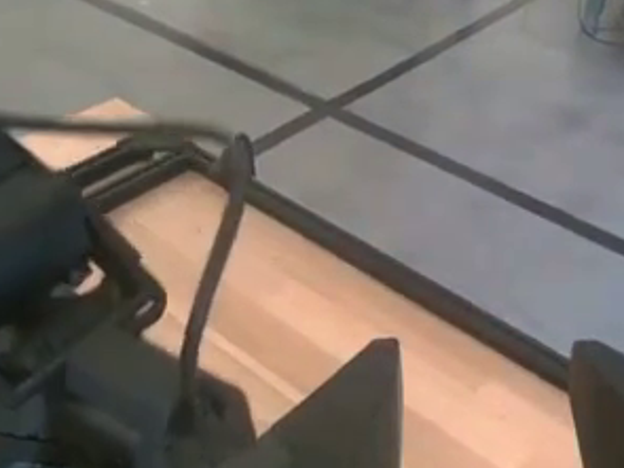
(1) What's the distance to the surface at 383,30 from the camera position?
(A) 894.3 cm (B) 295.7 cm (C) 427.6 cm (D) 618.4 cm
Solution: B
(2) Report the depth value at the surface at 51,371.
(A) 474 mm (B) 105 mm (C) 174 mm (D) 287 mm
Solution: D
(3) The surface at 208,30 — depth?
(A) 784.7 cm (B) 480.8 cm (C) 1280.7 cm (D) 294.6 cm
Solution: D
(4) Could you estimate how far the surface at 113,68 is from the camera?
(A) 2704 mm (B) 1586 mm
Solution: A
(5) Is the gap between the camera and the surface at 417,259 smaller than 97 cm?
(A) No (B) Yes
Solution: A
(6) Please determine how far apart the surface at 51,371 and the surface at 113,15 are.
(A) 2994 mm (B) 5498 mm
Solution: A
